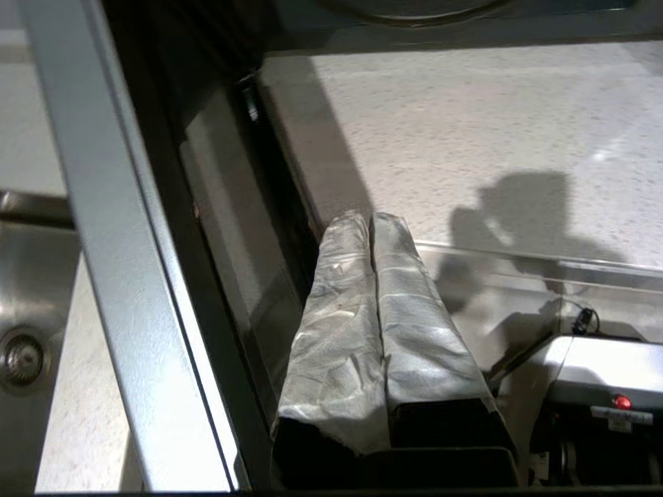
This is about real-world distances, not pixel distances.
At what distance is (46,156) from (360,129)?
363 mm

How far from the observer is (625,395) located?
2.825 feet

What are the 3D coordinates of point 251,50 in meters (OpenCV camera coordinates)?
(-0.076, -0.185, 0.422)

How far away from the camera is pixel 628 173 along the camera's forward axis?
1.209 ft

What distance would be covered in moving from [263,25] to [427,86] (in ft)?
0.516

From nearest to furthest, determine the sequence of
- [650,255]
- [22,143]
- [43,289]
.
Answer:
[650,255], [22,143], [43,289]

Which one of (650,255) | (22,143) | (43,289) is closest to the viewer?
(650,255)

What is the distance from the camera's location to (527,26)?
0.373m

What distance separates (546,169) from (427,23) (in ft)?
0.510

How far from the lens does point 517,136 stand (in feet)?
1.279

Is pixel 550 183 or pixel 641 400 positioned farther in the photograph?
pixel 641 400

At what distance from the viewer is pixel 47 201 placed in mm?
541

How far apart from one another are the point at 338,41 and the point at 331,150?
9.9 cm

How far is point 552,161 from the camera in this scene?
382 millimetres

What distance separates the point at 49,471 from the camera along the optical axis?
1.480 ft

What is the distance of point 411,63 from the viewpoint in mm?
416

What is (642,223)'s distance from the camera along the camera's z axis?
0.362 m

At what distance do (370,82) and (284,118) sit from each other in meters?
0.087

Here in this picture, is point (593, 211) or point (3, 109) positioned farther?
point (3, 109)

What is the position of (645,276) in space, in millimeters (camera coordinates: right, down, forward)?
(251, 23, 361)

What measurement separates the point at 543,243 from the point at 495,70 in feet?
0.522

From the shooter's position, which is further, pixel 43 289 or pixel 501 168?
pixel 43 289

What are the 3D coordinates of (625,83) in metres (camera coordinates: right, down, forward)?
(0.244, -0.138, 0.377)
